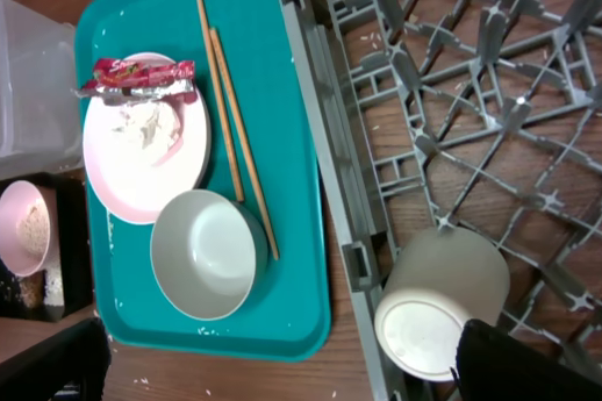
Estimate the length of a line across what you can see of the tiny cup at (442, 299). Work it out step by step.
Actual size ≈ 10.0 cm
Endpoints: (409, 374), (473, 231)
Size in pixels = √((473 − 409)² + (374 − 231)²) = 157 px
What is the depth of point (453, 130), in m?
0.288
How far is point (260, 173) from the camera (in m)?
0.369
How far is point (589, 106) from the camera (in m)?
0.240
